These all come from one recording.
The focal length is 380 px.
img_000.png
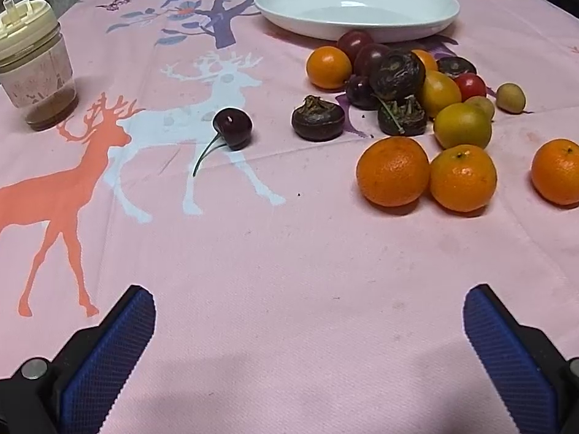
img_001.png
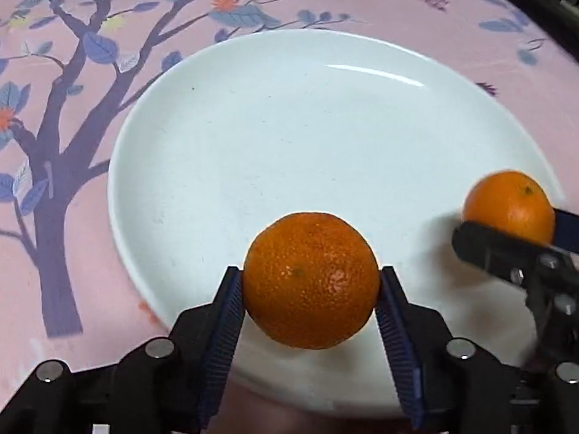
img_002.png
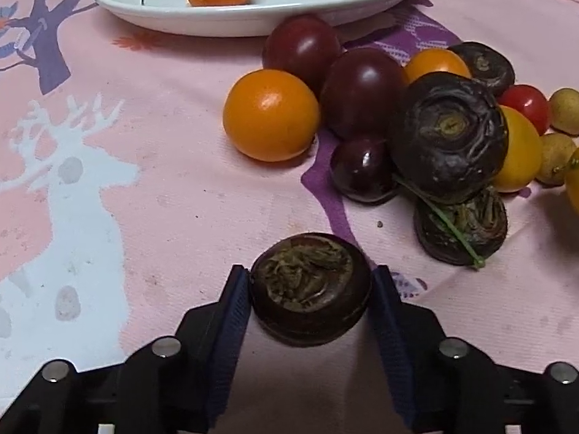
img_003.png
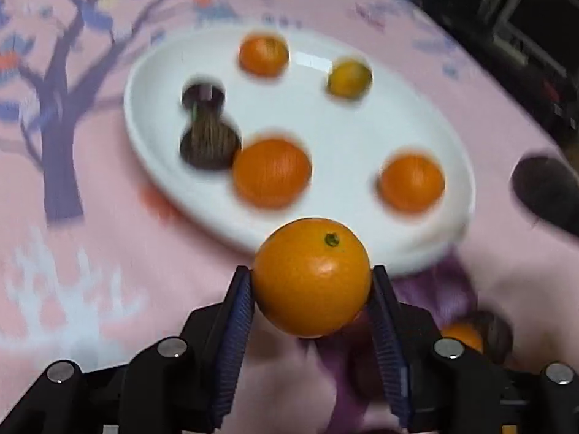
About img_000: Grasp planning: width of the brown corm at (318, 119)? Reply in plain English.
Looks like 38 mm.
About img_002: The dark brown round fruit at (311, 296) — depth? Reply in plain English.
Around 105 mm.
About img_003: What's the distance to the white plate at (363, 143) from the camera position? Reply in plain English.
Close to 298 mm.
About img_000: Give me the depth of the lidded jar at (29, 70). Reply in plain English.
Its depth is about 265 mm.
